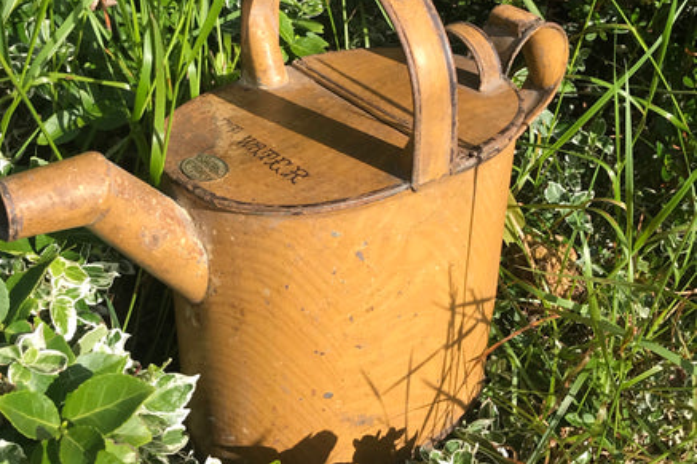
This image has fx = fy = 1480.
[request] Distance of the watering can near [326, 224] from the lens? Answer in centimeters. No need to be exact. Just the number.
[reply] 92
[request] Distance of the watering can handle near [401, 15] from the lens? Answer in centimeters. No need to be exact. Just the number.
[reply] 89
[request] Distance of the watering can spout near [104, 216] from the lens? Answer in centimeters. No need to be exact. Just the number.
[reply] 89
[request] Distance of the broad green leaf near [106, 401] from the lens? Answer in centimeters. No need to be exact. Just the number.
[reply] 86
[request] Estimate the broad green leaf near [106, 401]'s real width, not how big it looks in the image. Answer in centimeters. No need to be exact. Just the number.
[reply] 3
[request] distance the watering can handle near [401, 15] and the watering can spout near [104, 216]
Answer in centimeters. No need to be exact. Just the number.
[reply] 22
